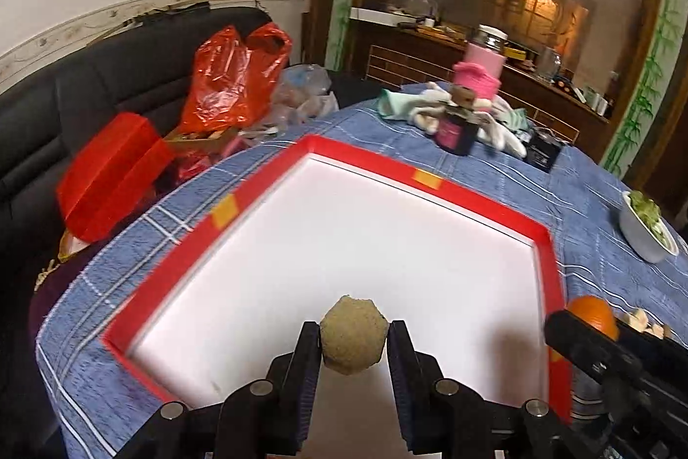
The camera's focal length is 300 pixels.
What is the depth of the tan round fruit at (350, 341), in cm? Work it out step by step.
Real size: about 3.1 cm
Opposite edges: (344, 375), (358, 299)
Size in pixels = sqrt((358 - 344)^2 + (375 - 299)^2) = 77 px
Distance from the camera = focal length * real size / size in pixels = 300 * 3.1 / 77 = 12.1 cm
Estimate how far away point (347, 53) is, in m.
1.254
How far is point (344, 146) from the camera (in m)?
0.289
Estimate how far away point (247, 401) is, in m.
0.070
